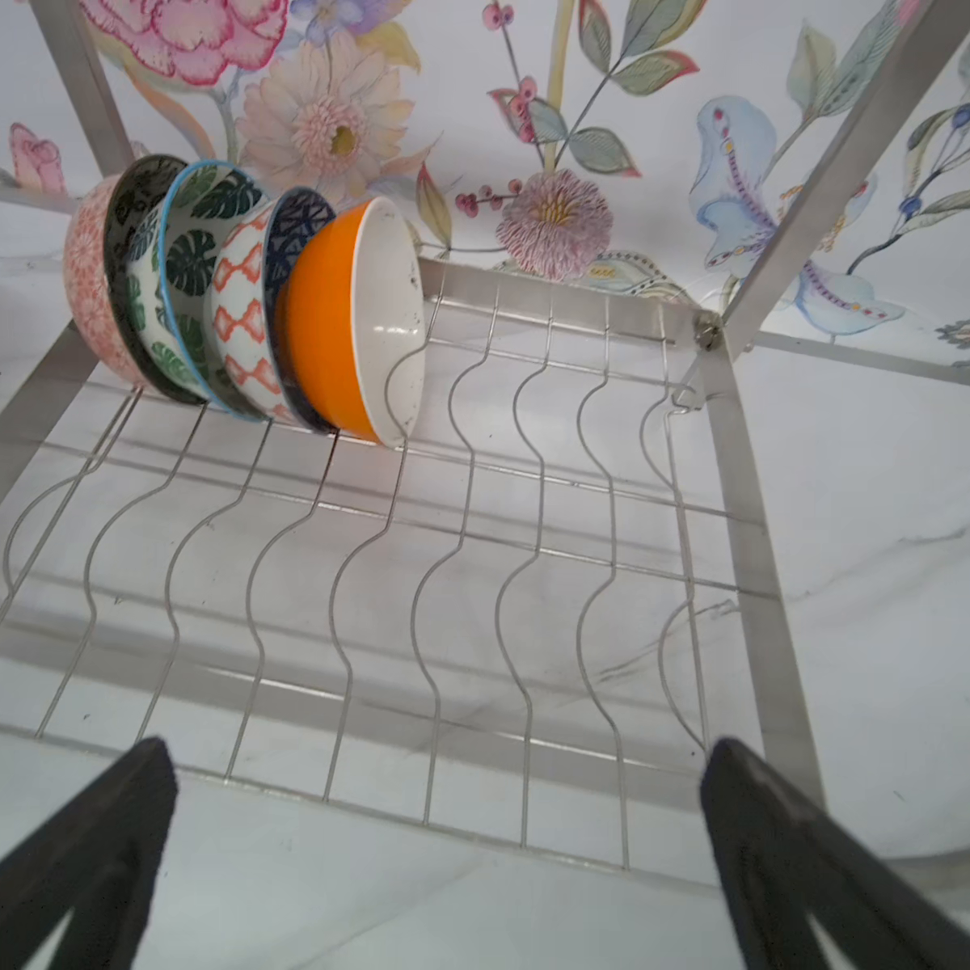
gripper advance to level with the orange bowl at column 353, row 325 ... 16.7 cm
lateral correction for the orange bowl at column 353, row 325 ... left
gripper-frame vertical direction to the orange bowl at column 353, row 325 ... up
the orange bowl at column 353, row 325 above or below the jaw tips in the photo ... above
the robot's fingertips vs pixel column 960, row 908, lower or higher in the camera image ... higher
